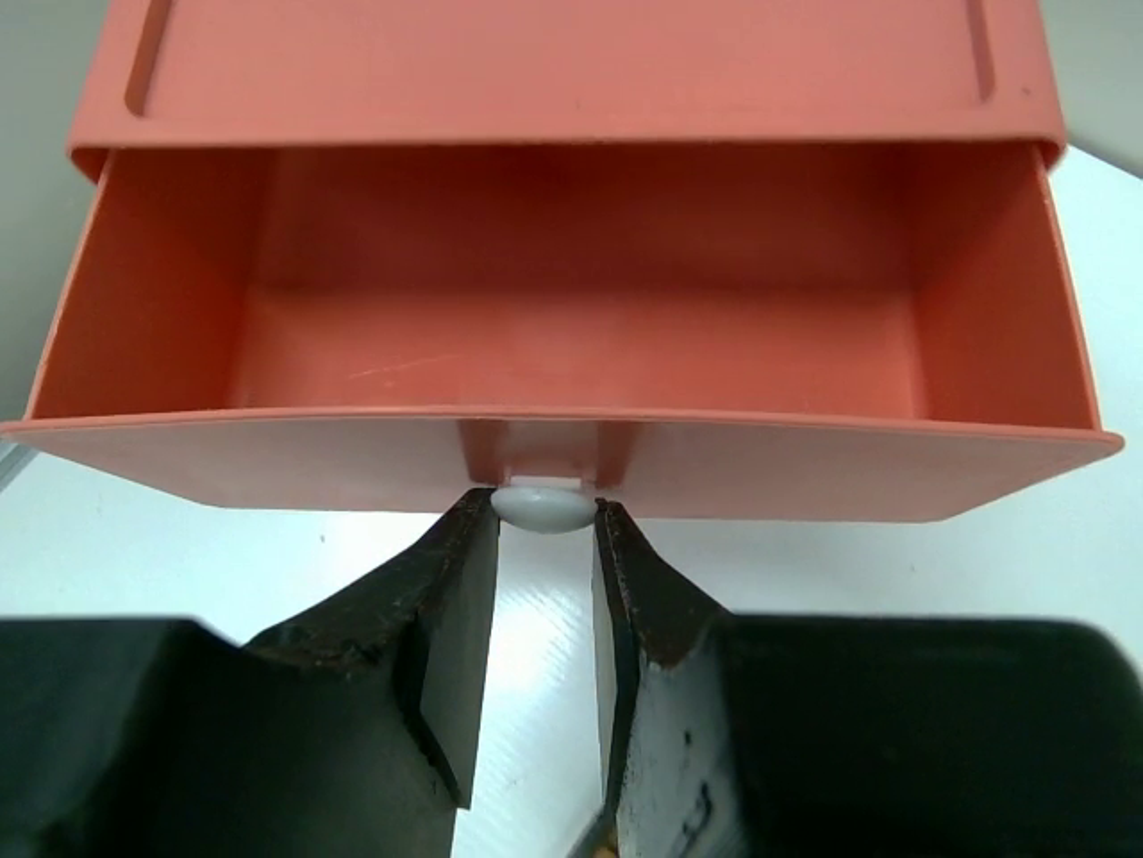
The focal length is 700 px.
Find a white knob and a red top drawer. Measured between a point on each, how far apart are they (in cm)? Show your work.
White knob: pixel (542, 504), depth ≈ 13.4 cm
Red top drawer: pixel (804, 469), depth ≈ 12.2 cm
Difference across the image ≈ 4.7 cm
Depth difference = 13.4 − 12.2 = 1.2 cm
Distance = √(difference across the image² + depth difference²) = √(4.7² + 1.2²) = 4.9 cm
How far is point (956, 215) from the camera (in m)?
0.157
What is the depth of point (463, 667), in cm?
10.5
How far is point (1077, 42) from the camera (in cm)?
34.4
